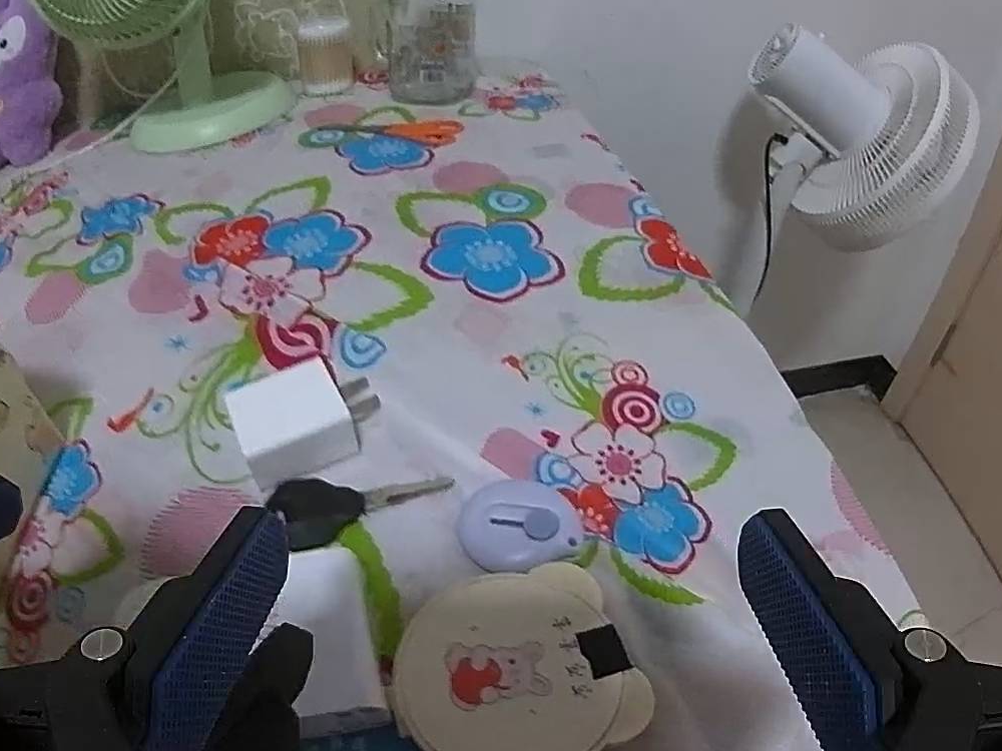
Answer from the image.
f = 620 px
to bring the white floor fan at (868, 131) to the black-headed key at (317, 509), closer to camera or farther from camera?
closer
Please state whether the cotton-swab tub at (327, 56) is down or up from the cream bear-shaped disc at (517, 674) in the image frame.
up
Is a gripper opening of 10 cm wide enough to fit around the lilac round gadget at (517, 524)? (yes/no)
yes
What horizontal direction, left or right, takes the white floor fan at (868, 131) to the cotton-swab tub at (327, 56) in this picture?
left
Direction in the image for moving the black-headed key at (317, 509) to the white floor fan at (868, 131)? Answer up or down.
up
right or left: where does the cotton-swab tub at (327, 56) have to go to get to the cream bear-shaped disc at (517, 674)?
right
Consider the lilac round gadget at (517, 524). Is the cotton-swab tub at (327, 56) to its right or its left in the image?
left
